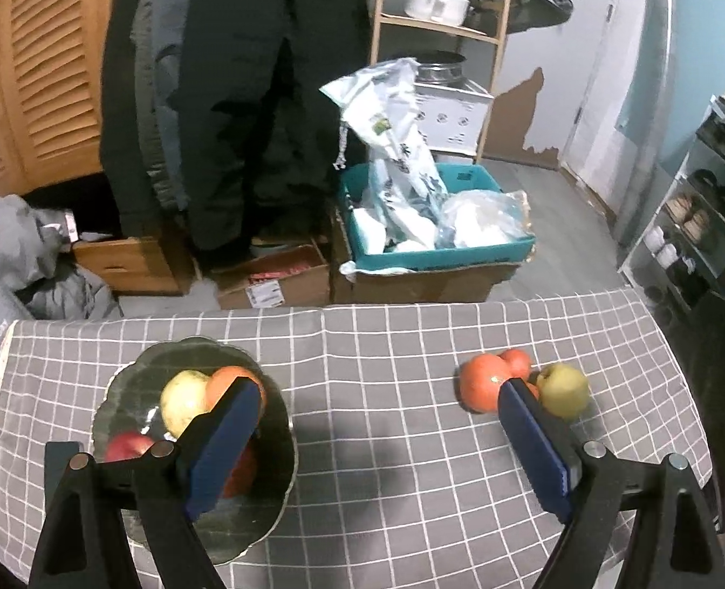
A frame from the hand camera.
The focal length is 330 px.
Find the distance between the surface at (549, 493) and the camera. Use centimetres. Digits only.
6.3
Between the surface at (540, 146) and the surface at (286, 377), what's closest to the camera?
surface at (286, 377)
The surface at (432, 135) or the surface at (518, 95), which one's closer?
surface at (432, 135)
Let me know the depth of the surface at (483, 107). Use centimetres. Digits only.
64.1
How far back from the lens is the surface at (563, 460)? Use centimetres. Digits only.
6.2
